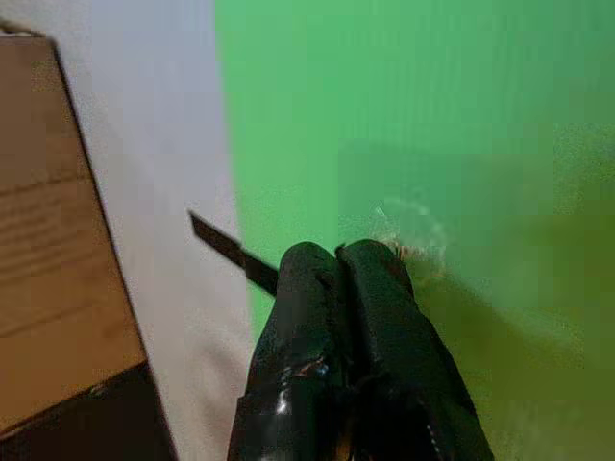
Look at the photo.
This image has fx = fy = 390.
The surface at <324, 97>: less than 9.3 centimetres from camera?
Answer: Nope.
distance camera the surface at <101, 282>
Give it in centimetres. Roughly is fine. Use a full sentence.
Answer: The camera sees the surface at <101, 282> at a depth of 48 centimetres.
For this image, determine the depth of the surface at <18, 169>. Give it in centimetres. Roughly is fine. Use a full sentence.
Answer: In camera coordinates, the surface at <18, 169> has a depth of 40 centimetres.
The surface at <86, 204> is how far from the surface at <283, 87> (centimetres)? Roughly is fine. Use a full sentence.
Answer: Taking depth into account, the surface at <283, 87> and the surface at <86, 204> are 40 centimetres apart.
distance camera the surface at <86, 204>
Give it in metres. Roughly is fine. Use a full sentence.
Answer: The surface at <86, 204> has a depth from the camera of 0.45 metres.
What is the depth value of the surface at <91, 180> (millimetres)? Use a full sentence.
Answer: The surface at <91, 180> is at a depth of 450 millimetres.
